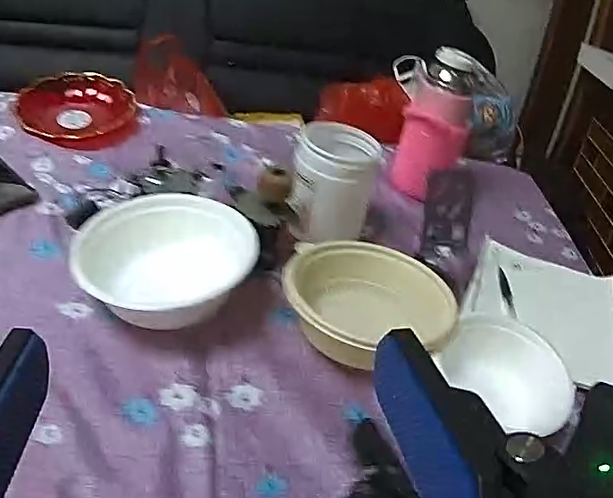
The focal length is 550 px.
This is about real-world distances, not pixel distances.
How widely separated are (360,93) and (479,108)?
313 millimetres

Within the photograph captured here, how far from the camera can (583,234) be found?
127.5 cm

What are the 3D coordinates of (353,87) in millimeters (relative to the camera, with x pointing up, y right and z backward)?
(363, 114, -1209)

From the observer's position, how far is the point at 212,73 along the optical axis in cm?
144.3

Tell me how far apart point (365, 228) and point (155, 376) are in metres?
0.302

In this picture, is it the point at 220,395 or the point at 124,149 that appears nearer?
the point at 220,395

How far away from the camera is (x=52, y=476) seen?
0.305 metres

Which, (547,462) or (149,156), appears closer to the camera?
(547,462)

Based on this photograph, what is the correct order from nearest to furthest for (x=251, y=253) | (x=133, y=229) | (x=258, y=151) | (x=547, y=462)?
1. (x=547, y=462)
2. (x=251, y=253)
3. (x=133, y=229)
4. (x=258, y=151)

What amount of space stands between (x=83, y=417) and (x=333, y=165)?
311mm

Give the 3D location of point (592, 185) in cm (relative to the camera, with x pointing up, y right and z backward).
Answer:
(14.5, 76.1, -130.0)

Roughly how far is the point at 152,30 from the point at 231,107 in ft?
1.014

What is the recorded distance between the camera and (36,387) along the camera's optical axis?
10.1 centimetres

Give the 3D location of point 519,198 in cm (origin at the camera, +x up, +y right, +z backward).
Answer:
(6.4, 30.4, -73.5)

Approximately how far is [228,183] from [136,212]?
0.324 feet

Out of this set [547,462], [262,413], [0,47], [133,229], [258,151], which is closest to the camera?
[547,462]

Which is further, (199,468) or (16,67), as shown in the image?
(16,67)

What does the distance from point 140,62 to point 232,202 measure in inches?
26.60

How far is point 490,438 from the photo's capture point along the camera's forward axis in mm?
88

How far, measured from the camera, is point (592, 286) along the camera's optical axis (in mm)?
575

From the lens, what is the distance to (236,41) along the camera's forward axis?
1.439 meters

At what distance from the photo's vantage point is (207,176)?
53.1cm

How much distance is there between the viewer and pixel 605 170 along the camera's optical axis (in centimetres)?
124.5
